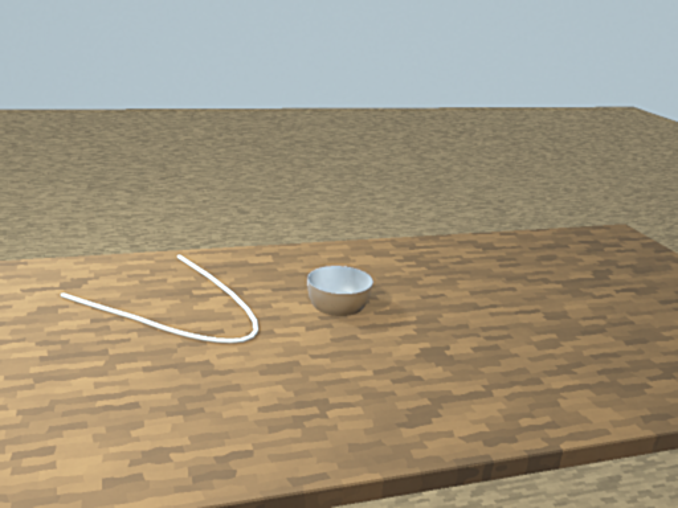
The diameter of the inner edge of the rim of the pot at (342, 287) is 0.101 meters.
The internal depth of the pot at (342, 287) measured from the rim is 0.040 meters.
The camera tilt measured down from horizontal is 23°.
